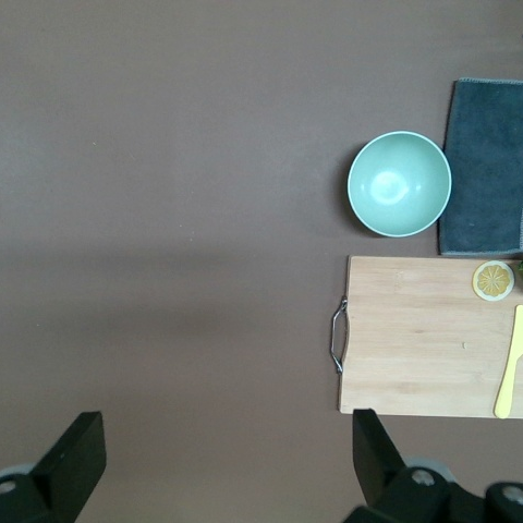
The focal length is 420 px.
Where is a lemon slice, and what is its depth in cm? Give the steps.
Location: (493, 278)
Edge pixels: (473, 280), (513, 280)
Span in the image = 513 − 473 = 40 px
Real span ≈ 5.7 cm
Distance from the camera = focal length × real span / span in the image = 420 × 5.7 / 40 = 59.9 cm
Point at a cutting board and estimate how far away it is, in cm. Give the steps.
Location: (427, 343)
Edge pixels: (454, 415), (460, 260)
Span in the image = √((460 − 454)² + (415 − 260)²) = 155 px
Real span ≈ 23.3 cm
Distance from the camera = focal length × real span / span in the image = 420 × 23.3 / 155 = 63.1 cm
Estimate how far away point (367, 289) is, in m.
0.596
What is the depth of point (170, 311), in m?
0.612
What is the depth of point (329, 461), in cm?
64.4
